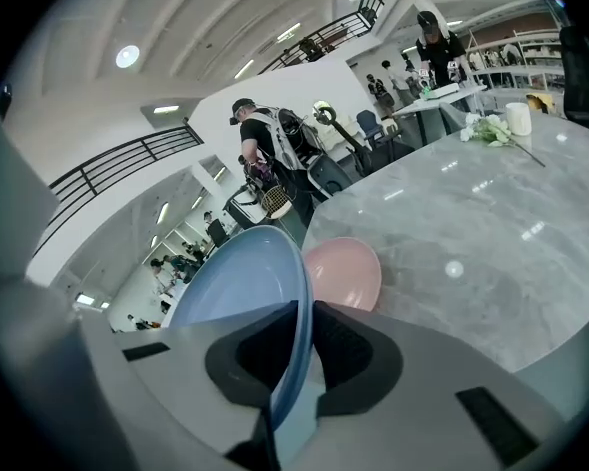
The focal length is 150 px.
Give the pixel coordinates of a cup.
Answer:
(518, 119)

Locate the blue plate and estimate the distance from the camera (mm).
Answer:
(238, 277), 192 mm

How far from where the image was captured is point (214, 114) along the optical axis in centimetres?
297.7

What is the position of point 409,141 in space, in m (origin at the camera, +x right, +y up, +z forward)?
(2.000, 1.660, 1.943)

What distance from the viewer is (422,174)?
34.8 centimetres

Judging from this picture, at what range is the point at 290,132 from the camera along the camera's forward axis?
935mm

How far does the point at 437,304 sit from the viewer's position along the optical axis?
0.161 m

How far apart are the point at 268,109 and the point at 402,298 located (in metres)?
1.322

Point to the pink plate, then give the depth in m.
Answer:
[345, 270], 0.327 m

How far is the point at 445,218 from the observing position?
0.227 m

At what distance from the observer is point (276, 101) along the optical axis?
2654mm

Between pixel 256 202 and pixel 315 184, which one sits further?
pixel 256 202

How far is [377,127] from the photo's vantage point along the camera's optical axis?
2.417m

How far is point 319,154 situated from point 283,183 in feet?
1.264

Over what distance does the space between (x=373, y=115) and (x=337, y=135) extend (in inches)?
35.81

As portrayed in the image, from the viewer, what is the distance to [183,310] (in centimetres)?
19.7

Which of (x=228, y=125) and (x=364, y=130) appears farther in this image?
(x=228, y=125)

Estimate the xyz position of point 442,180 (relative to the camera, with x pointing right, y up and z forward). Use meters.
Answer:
(0.393, 0.145, 0.280)

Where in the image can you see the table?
[503, 221]

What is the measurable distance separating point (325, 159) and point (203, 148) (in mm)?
4017

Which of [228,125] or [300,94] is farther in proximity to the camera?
[228,125]
